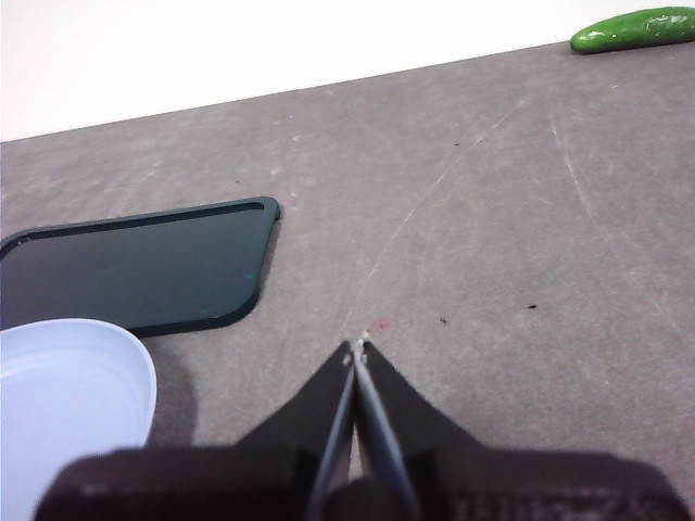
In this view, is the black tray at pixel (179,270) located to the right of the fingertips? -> No.
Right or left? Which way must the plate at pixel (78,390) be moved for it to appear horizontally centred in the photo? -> Right.
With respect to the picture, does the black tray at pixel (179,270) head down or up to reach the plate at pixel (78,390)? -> Down.
